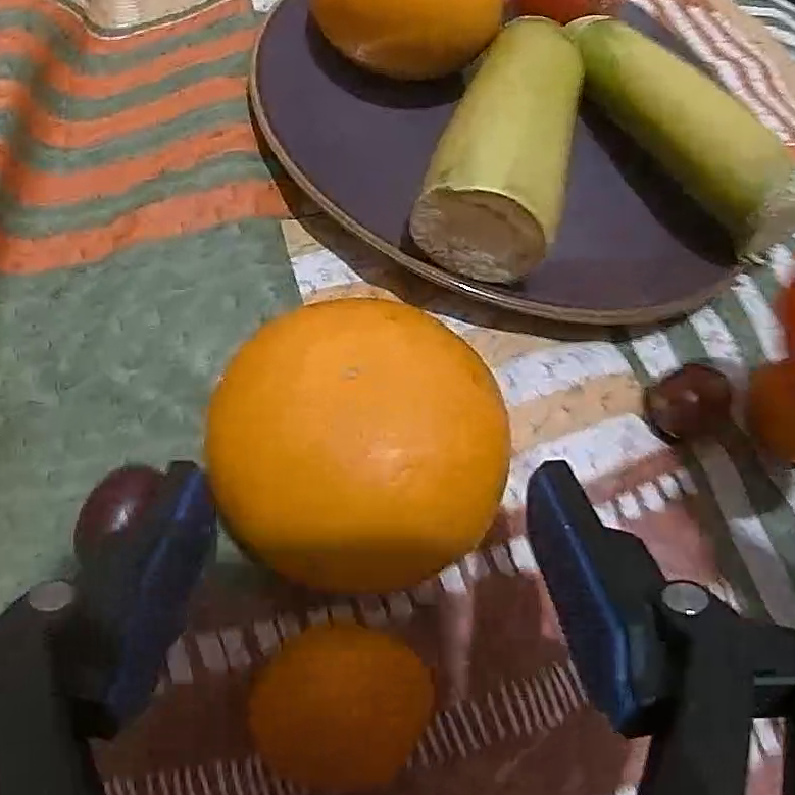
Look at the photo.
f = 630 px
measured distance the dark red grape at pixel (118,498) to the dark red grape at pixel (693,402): 0.14 m
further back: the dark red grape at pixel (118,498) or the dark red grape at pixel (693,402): The dark red grape at pixel (693,402)
